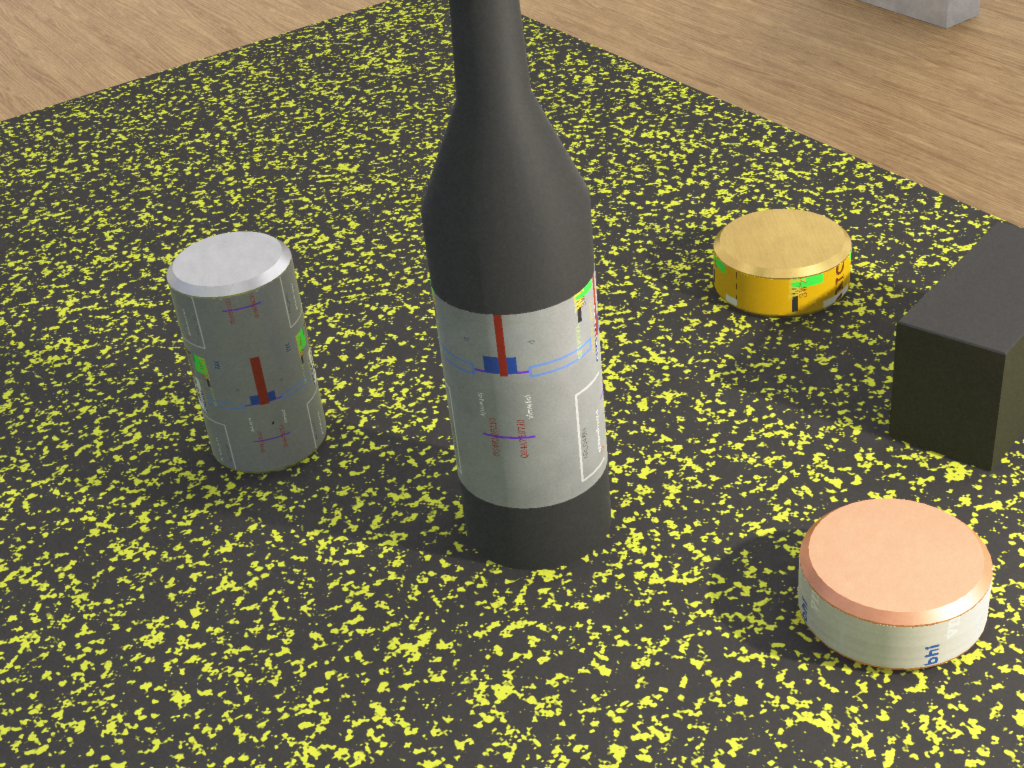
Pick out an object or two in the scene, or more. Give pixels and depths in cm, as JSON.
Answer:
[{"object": "can", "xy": [894, 583], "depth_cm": 62.7}]

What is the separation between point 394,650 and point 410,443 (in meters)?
0.163

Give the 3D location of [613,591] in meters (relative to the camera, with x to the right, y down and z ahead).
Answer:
(0.049, 0.101, 0.690)

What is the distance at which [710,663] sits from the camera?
0.646 metres

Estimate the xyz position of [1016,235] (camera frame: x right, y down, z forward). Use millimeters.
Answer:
(280, -82, 788)

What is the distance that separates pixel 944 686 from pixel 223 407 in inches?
15.45

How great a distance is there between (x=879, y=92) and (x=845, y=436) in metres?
2.194

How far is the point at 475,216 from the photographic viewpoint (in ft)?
1.978

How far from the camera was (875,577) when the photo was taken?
0.632 m

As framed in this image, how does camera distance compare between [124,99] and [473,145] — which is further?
[124,99]

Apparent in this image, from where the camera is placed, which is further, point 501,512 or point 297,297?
point 297,297

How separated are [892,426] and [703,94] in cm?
47.9

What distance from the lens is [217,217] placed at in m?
1.060

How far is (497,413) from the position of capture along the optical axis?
655 millimetres

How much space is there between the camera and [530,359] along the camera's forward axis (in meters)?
0.637

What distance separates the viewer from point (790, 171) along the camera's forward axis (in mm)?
1037

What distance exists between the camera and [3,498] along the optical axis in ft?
2.614

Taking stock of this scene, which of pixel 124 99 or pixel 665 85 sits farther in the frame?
pixel 124 99
